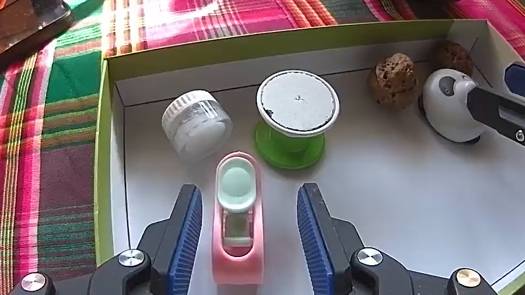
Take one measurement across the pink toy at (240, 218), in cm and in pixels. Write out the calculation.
Actual size: about 1.7 cm
Edge pixels: (213, 218), (262, 218)
Size in the image = 262 - 213 = 49 px
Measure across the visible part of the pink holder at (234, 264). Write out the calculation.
Actual size: about 1.7 cm
Edge pixels: (213, 218), (262, 218)
Size in the image = 262 - 213 = 49 px
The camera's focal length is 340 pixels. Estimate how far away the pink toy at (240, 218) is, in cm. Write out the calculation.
Distance from the camera = focal length * actual size / size in the image = 340 * 1.7 / 49 = 11.8 cm
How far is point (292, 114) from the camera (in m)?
0.129
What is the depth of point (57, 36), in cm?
20.7
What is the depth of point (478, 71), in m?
0.197
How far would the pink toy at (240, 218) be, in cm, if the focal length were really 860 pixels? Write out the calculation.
Distance from the camera = focal length * actual size / size in the image = 860 * 1.7 / 49 = 29.8 cm
